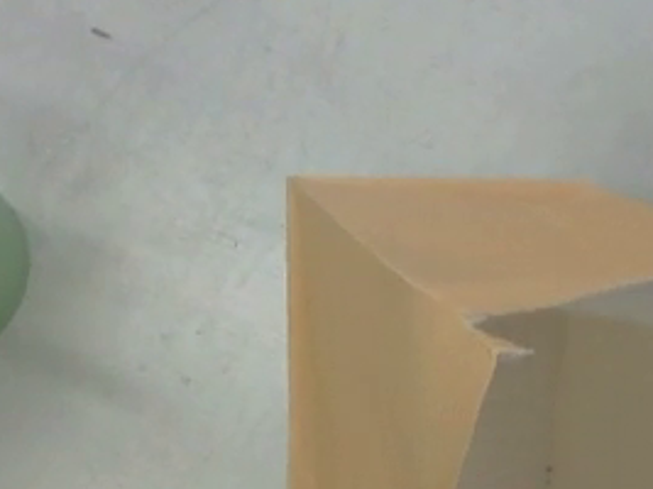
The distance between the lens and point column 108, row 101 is 528 mm.
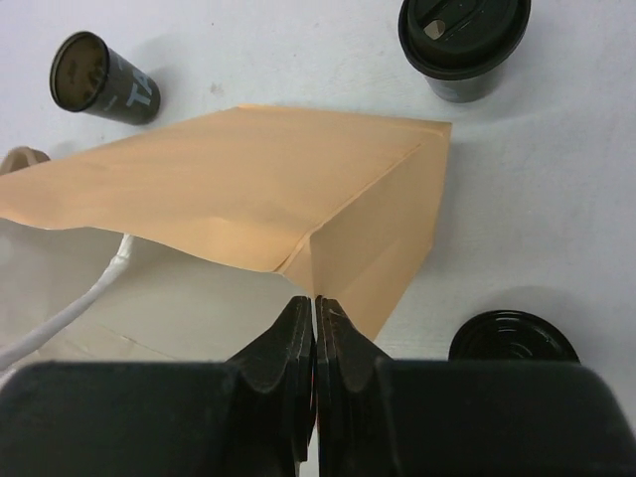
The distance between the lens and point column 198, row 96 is 481 mm.
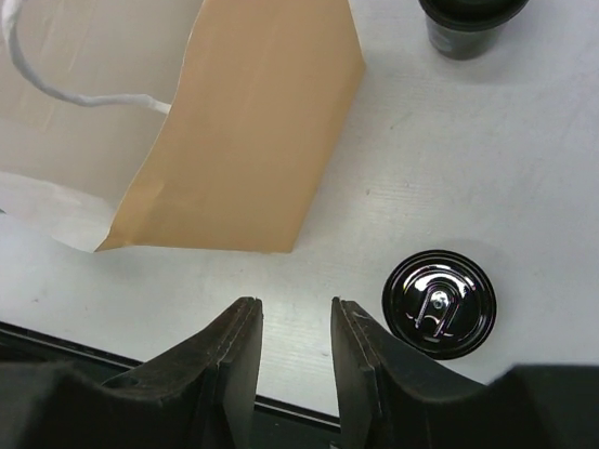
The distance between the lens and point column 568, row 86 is 383 mm.
